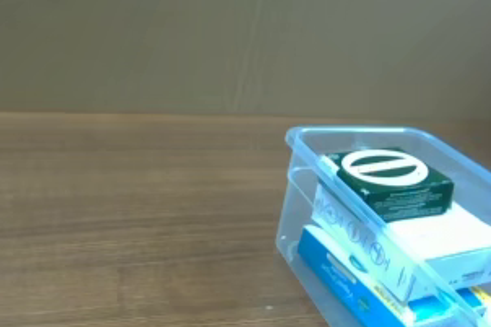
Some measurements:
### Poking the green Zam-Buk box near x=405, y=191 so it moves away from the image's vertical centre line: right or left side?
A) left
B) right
A) left

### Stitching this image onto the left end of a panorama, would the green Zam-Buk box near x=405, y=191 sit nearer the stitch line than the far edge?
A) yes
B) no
A) yes

